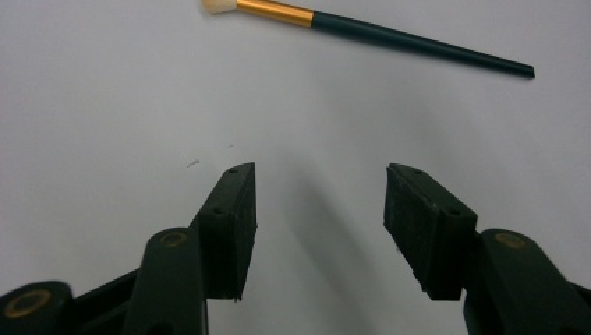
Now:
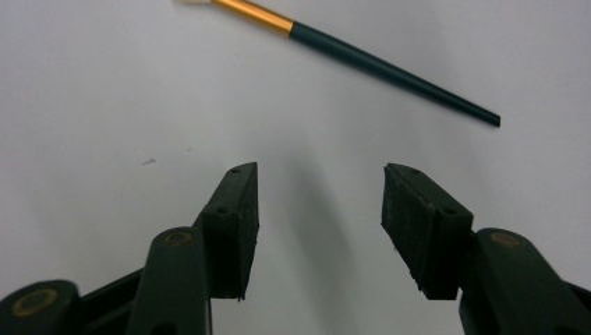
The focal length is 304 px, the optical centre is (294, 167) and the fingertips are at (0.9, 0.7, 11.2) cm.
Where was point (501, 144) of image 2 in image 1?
[537, 98]
